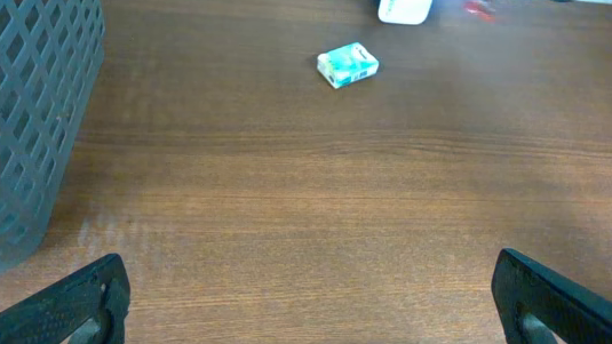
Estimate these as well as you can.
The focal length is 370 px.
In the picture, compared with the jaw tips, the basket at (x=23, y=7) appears higher.
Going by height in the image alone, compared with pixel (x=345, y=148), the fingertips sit lower.
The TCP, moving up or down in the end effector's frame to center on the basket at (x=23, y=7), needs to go 4.1 cm up.
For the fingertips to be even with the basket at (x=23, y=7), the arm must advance 22.2 cm.
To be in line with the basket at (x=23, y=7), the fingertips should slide 21.9 cm to the left.
